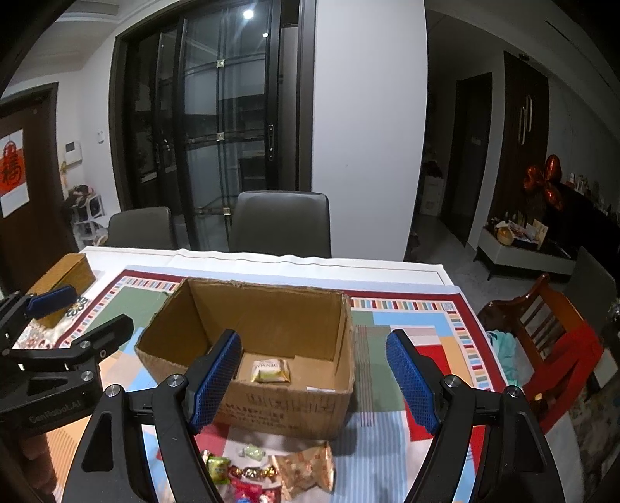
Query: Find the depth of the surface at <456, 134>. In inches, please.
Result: Somewhere near 95.1 inches.
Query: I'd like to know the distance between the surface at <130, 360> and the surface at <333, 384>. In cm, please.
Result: ~37.8 centimetres
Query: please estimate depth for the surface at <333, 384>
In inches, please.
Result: The camera is 13.1 inches from the surface at <333, 384>.
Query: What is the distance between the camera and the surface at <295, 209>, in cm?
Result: Around 86.2 centimetres.
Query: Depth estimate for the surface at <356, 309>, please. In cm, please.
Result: About 49.0 centimetres.
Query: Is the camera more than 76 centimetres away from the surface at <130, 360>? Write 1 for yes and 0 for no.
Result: 0
